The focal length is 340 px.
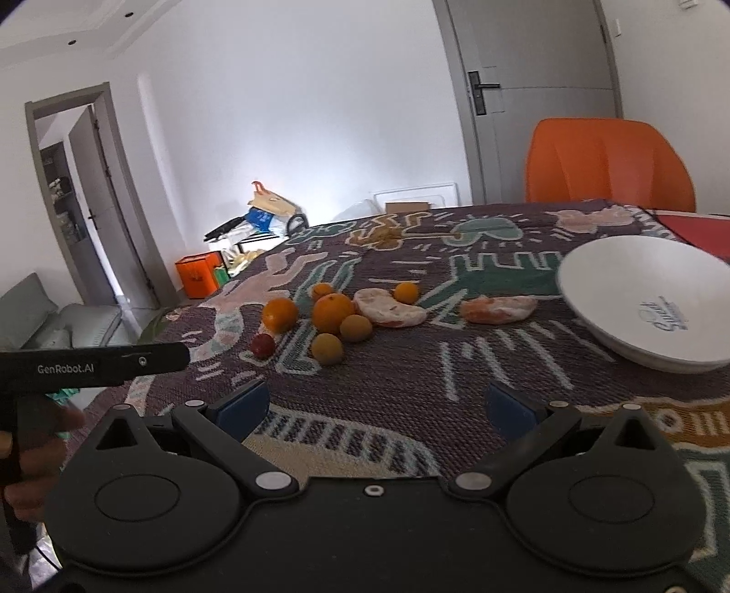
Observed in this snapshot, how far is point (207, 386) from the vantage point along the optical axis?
29.0 cm

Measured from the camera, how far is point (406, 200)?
181.9 cm

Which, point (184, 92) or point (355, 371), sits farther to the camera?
point (184, 92)

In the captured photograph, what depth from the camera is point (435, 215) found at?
0.59 metres

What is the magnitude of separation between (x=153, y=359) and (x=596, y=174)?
3.033 feet

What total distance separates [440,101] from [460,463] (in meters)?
1.75

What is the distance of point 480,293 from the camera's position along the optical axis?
1.088 ft

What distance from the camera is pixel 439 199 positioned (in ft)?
5.76

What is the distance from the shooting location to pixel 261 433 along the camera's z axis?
0.23m

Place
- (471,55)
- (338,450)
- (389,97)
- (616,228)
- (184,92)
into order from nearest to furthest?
(338,450), (616,228), (471,55), (389,97), (184,92)

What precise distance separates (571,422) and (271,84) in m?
2.18

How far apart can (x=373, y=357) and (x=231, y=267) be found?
217.0 cm

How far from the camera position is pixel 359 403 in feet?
0.79

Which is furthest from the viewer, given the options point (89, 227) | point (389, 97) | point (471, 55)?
point (89, 227)

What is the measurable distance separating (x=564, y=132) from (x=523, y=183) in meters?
0.97

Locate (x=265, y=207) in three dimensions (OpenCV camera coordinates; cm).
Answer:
(-66.1, -56.9, 193.5)

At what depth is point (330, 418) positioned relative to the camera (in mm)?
233

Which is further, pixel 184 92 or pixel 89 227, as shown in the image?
pixel 89 227

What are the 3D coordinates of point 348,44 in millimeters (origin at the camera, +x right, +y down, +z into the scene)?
(-142, -1384, 1447)

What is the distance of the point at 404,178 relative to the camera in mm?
1771

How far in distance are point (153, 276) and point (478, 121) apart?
8.946 feet

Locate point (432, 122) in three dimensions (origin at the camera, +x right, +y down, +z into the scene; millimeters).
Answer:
(296, -923, 1571)

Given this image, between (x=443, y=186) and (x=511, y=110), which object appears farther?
(x=443, y=186)
